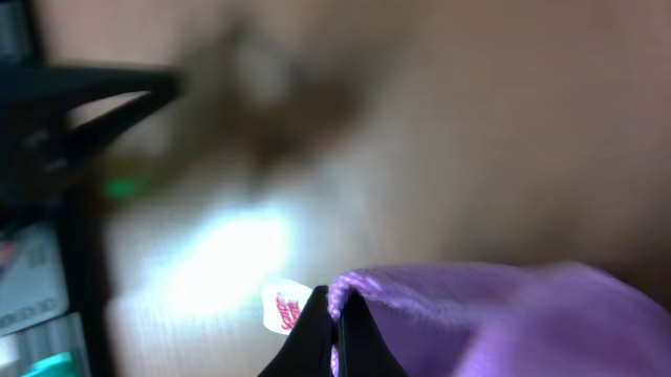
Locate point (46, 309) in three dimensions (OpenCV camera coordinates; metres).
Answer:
(-0.195, 0.084, 0.230)

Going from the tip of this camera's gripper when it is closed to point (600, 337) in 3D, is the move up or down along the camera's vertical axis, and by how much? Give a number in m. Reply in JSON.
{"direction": "down", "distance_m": 0.039}

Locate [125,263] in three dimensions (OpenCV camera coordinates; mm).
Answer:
(-153, 57, 250)

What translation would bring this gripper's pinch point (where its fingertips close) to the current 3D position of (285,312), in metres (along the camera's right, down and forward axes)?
(-0.030, 0.046, 0.124)

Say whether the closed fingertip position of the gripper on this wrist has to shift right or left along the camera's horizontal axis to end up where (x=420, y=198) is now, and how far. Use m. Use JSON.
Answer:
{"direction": "right", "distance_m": 0.054}

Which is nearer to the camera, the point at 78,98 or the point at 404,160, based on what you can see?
the point at 78,98

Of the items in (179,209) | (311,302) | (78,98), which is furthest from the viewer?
(179,209)

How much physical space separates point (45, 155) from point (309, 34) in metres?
0.167

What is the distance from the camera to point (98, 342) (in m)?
0.244

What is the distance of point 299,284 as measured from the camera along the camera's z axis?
22.0 centimetres

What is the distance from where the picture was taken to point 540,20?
20.0cm

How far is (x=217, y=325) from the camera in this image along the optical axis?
0.230 m

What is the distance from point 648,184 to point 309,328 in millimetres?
211

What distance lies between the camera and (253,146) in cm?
23.5

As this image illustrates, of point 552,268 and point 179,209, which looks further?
point 179,209

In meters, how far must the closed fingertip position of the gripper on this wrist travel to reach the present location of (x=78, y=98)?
0.123

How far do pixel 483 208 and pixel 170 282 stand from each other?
0.706 ft

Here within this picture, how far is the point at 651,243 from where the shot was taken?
0.179 meters

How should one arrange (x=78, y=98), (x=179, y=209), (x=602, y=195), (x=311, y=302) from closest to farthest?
1. (x=311, y=302)
2. (x=78, y=98)
3. (x=602, y=195)
4. (x=179, y=209)

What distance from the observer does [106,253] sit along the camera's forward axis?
0.836ft

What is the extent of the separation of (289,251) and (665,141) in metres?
0.221

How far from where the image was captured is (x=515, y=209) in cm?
19.5

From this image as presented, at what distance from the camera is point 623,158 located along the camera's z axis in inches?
7.28

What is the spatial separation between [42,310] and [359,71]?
268mm

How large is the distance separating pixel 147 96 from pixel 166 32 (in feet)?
0.439

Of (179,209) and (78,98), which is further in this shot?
(179,209)

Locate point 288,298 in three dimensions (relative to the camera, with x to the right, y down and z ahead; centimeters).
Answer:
(-2.8, 7.2, 22.0)
